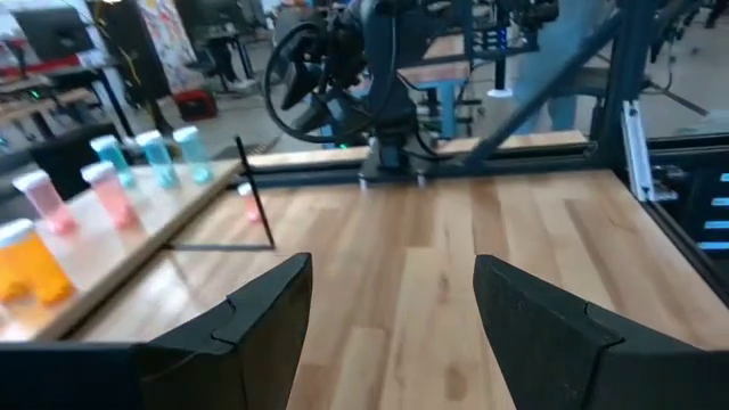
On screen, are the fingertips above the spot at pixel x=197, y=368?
Yep.

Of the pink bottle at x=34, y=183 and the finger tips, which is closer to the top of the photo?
The pink bottle at x=34, y=183 is closer to the top edge than the finger tips.

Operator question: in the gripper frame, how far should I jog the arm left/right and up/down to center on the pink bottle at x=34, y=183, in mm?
It's 338 millimeters left and 45 millimeters down.

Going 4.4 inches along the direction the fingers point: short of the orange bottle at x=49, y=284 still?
Yep.

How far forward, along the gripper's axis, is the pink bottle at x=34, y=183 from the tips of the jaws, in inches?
Approximately 9.7 inches.

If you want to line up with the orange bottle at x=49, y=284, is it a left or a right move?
I'm going with left.

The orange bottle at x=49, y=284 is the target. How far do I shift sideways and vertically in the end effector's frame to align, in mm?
Shift 251 millimeters left and 93 millimeters down.

